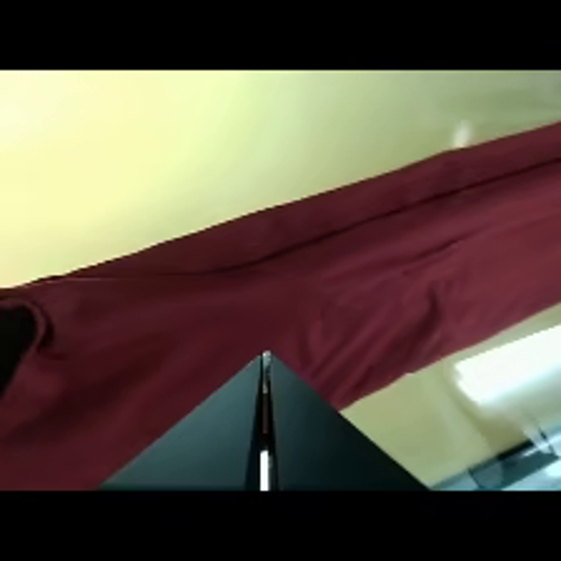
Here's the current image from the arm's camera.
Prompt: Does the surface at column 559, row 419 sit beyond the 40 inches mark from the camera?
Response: No

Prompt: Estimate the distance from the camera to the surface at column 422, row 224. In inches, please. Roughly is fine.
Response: Approx. 16 inches

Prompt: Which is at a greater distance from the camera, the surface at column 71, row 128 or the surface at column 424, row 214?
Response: The surface at column 424, row 214

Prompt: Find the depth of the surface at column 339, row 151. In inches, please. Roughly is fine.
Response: Approx. 14 inches

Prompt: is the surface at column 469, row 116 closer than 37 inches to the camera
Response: Yes

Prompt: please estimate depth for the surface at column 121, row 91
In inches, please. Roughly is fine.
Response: Approx. 11 inches

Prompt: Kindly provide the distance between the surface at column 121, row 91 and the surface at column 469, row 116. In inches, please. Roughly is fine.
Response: Approx. 9 inches

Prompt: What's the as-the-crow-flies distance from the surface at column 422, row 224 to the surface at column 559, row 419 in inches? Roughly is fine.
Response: Approx. 12 inches

